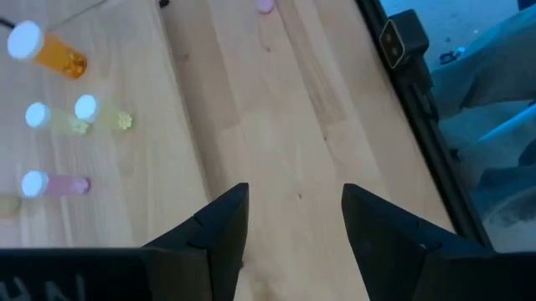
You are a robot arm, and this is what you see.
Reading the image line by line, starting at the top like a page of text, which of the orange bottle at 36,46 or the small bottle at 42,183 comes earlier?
the orange bottle
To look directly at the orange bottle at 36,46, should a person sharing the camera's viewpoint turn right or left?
left
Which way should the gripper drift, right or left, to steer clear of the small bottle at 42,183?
right
